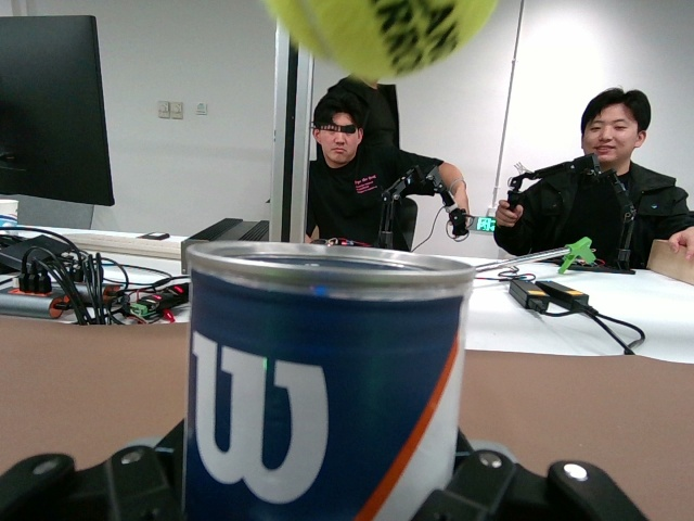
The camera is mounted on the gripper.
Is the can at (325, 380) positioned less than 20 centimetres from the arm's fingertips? yes
